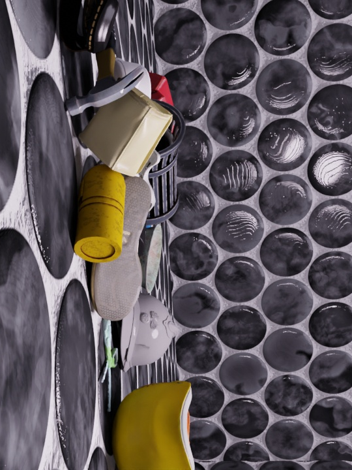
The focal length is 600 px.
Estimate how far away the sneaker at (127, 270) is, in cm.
101.4
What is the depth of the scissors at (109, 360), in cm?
108.7
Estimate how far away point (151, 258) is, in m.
1.312
